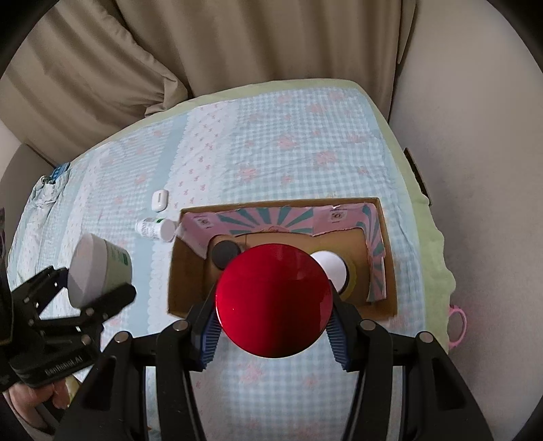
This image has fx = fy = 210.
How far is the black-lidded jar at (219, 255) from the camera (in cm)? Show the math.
Actual span ≈ 5.1 cm
Endpoints: (212, 263), (234, 241)
Span in the image = √((234 - 212)² + (263 - 241)²) = 31 px
Depth = focal length × actual span / span in the image = 210 × 5.1 / 31 = 34.5 cm
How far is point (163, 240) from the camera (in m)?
0.395
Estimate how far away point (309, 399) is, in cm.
24.8
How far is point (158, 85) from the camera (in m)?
0.574
